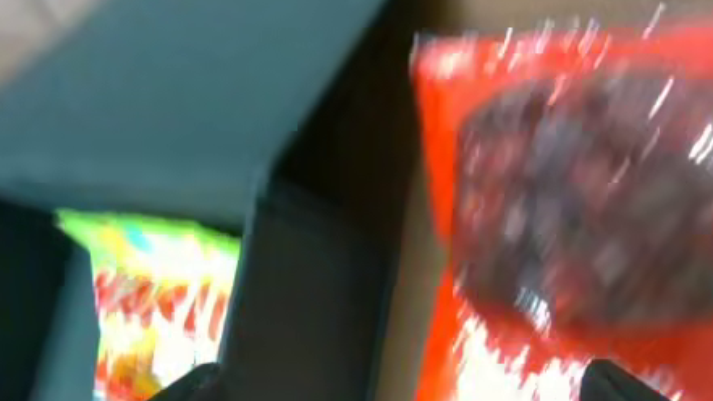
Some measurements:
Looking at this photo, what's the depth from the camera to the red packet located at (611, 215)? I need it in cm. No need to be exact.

14 centimetres or so.

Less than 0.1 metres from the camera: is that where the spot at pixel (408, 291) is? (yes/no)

No

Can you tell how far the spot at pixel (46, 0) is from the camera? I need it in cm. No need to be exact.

40 centimetres from the camera.

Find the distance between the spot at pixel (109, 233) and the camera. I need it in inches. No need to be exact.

It's about 9 inches away.

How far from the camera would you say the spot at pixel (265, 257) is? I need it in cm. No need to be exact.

The spot at pixel (265, 257) sits about 15 centimetres away.

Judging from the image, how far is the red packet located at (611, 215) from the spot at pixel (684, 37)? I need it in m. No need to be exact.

Looks like 0.06 metres.

